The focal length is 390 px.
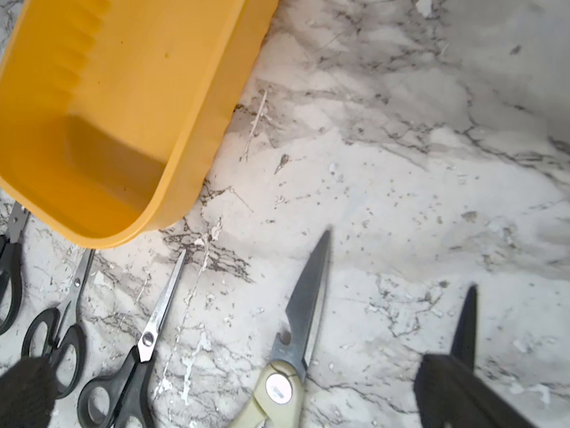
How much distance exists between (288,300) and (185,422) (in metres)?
0.10

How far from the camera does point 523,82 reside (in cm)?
22.1

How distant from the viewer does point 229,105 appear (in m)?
0.24

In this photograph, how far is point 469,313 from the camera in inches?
8.83

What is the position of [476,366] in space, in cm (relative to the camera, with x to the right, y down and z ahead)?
(9.2, 6.9, 22.5)

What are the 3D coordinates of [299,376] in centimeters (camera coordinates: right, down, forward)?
(0.6, 8.4, 24.1)

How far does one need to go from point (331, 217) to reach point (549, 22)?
148 mm

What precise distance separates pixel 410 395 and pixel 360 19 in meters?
0.20

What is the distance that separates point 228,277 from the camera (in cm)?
26.0

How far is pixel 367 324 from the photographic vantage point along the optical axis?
9.38 inches

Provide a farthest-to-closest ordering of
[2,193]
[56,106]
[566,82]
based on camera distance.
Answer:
[2,193], [56,106], [566,82]

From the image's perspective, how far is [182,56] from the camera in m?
0.27

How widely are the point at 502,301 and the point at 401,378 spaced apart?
0.06 meters

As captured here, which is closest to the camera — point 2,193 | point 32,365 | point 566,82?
point 32,365

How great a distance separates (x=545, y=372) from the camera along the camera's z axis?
218 mm

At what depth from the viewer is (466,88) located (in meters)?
0.23

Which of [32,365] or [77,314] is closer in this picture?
[32,365]

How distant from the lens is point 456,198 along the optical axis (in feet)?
0.75

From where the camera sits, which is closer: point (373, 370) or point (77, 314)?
point (373, 370)

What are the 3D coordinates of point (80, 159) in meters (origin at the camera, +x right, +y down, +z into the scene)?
(-0.163, -0.040, 0.287)

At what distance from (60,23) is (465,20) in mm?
267

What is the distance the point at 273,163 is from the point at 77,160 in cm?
16.0

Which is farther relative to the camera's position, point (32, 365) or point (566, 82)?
point (566, 82)
